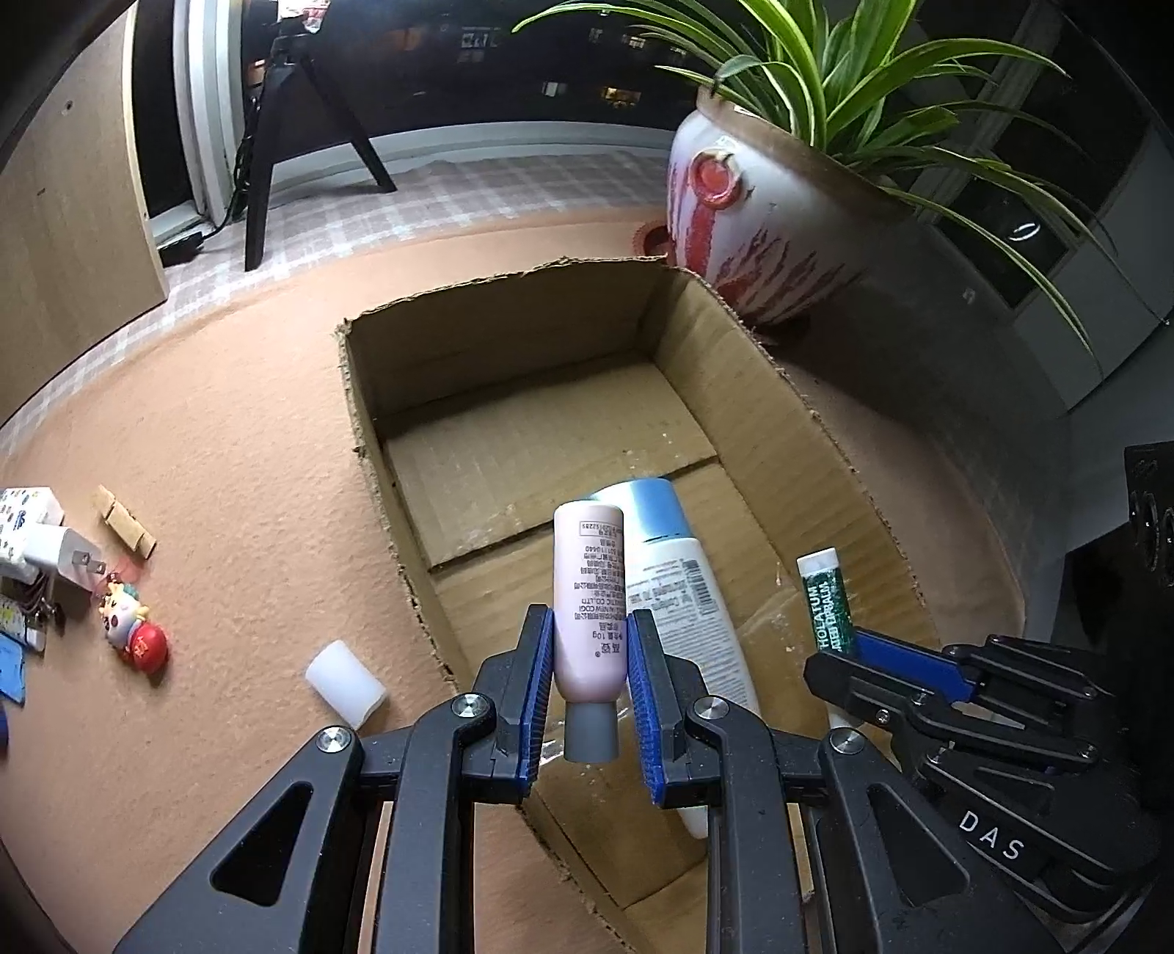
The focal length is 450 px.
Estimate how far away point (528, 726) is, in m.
0.074
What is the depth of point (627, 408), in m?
0.228
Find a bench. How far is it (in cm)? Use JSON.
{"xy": [243, 478], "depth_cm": 17.0}
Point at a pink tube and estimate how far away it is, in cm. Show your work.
Position in the image: (587, 587)
Edges: (554, 632), (625, 630)
Apparent size = √((625 - 554)² + (632 - 630)²) = 71 px
Physical size ≈ 1.8 cm
Distance from the camera = focal length × physical size / apparent size = 450 × 1.8 / 71 = 11.4 cm
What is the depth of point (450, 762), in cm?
6.3
